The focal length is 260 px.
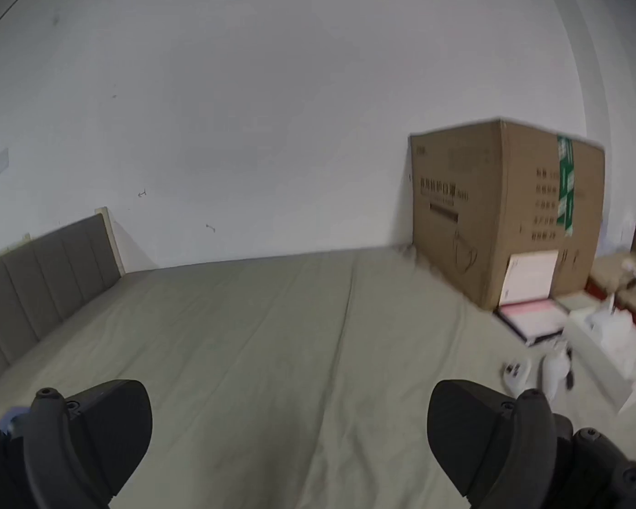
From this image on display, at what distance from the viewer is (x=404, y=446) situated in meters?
0.30

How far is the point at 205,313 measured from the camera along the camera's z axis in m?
0.71

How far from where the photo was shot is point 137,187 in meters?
1.02

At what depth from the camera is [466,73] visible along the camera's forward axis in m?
0.90

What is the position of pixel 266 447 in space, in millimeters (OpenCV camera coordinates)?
(-69, 291, 315)

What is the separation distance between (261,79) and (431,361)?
114.0cm

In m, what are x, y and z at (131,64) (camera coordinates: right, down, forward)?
(-0.859, -0.945, 0.809)

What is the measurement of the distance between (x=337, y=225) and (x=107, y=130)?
1.25m

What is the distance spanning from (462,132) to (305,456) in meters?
0.83

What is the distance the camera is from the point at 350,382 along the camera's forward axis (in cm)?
43.9

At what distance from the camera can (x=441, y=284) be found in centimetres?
76.6

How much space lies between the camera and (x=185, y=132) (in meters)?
0.97

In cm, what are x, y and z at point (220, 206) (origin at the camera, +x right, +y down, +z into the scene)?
(-43.1, -21.9, 108.6)

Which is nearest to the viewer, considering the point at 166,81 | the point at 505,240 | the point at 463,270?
the point at 505,240

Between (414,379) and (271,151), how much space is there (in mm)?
966

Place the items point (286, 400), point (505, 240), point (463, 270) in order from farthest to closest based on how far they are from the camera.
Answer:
point (463, 270) > point (505, 240) > point (286, 400)

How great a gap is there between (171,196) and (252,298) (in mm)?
680

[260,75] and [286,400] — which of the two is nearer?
[286,400]

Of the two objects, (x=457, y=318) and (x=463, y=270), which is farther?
(x=463, y=270)

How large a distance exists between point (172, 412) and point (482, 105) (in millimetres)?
1572

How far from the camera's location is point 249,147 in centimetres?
101.2

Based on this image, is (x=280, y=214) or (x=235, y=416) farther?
(x=280, y=214)

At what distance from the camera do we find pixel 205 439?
0.32 metres
